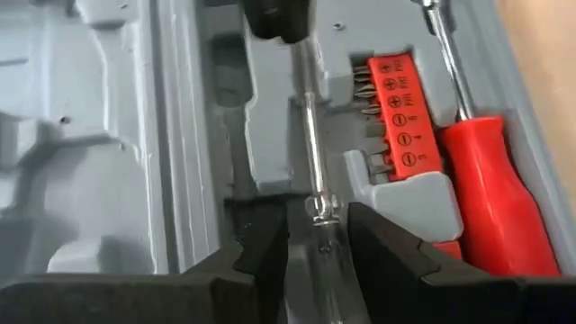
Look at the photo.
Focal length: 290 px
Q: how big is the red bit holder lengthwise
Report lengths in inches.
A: The physical length of the red bit holder comes to roughly 1.7 inches.
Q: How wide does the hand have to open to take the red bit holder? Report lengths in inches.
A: Width-wise, the red bit holder comes in at 0.6 inches.
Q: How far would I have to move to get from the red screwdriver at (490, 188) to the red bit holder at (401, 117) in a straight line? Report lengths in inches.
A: As the crow flies, the red screwdriver to the red bit holder is 1.4 inches.
